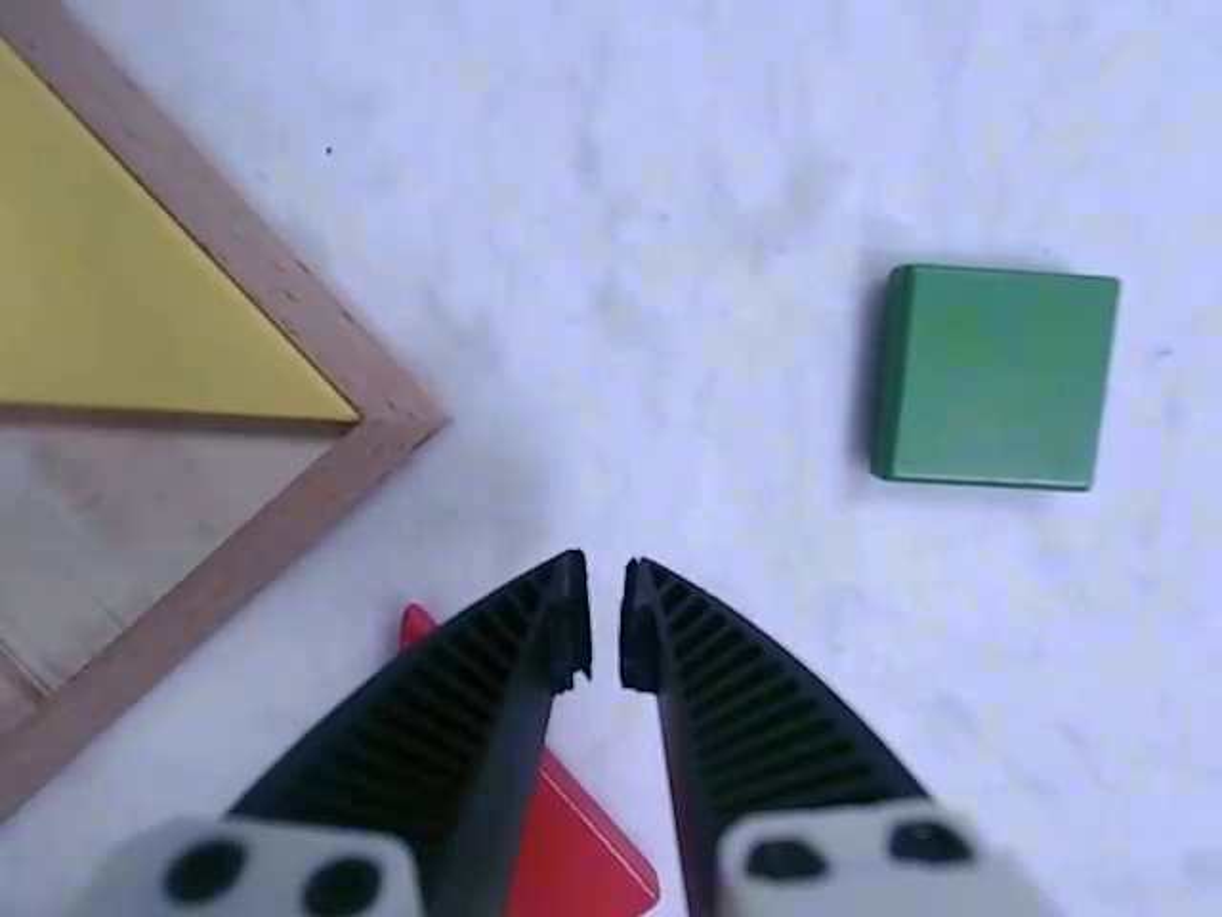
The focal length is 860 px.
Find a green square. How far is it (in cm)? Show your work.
Position in the image: (993, 375)
Edge pixels: (876, 370), (1107, 386)
Apparent span = √((1107 - 876)² + (386 - 370)²) = 232 px
True span ≈ 3.6 cm
Depth = focal length × true span / apparent span = 860 × 3.6 / 232 = 13.3 cm
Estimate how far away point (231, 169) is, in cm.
13.8
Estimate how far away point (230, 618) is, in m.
0.141
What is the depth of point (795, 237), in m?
0.143
